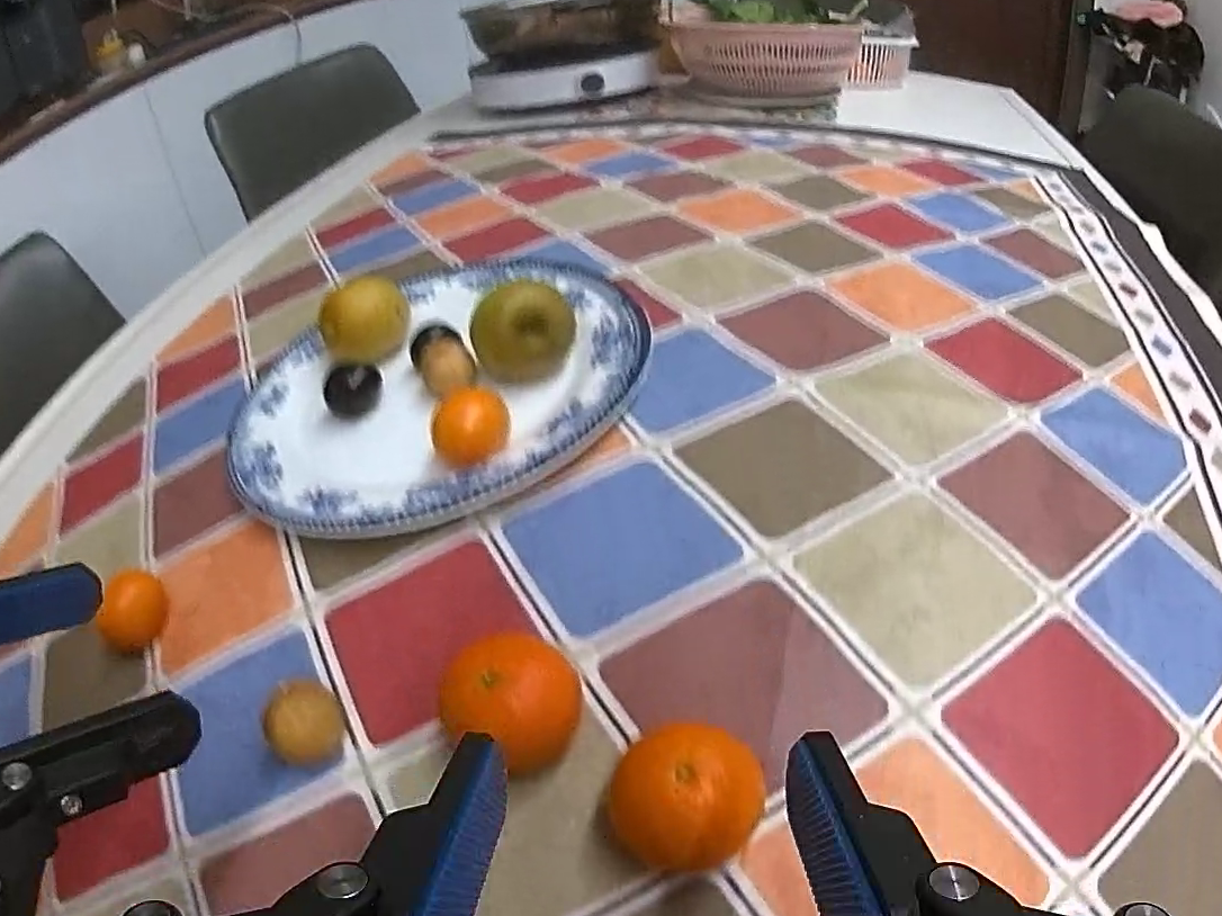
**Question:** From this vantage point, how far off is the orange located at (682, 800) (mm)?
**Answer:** ~158 mm

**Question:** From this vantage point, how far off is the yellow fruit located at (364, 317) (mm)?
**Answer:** ~319 mm

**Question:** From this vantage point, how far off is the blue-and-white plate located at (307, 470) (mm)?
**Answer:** ~289 mm

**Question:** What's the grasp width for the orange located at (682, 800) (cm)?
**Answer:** ~3.7 cm

